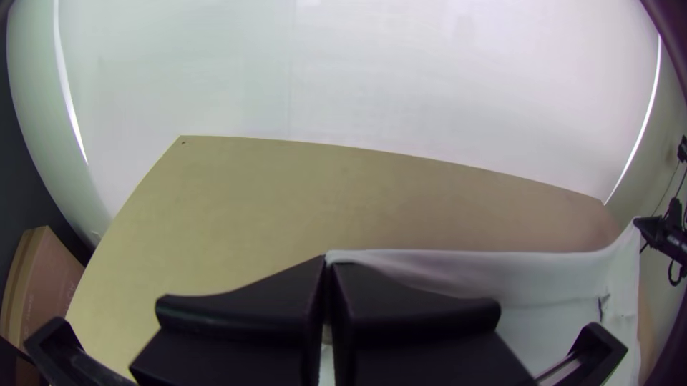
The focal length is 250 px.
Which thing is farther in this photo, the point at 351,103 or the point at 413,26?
the point at 351,103

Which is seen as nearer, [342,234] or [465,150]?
[342,234]

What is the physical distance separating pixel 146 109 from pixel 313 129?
33.1 centimetres

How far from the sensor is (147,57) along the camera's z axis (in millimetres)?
291

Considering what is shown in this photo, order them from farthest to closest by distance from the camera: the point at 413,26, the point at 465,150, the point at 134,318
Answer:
the point at 465,150, the point at 413,26, the point at 134,318

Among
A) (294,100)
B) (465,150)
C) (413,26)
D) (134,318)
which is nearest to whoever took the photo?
(134,318)

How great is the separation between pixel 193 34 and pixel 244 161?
9.00 inches

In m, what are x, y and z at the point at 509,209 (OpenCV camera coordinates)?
(0.304, 0.022, 0.334)

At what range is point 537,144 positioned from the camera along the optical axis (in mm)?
391

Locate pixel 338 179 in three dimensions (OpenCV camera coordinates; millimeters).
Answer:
(15, -22, 339)

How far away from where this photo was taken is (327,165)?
361 millimetres

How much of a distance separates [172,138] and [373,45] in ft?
1.30

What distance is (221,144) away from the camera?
380 millimetres

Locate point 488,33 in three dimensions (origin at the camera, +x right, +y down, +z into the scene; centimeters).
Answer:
(25.6, -26.1, 26.7)

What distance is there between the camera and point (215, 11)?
260 millimetres

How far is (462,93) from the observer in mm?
345

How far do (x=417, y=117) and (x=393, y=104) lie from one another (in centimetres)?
5.0

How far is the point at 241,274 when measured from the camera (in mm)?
221

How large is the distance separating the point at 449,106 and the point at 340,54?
0.20 metres

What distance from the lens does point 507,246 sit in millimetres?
271

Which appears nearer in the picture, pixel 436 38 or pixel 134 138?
pixel 436 38

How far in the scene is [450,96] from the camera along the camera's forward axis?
0.35 metres

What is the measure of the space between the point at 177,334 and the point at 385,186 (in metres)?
0.32
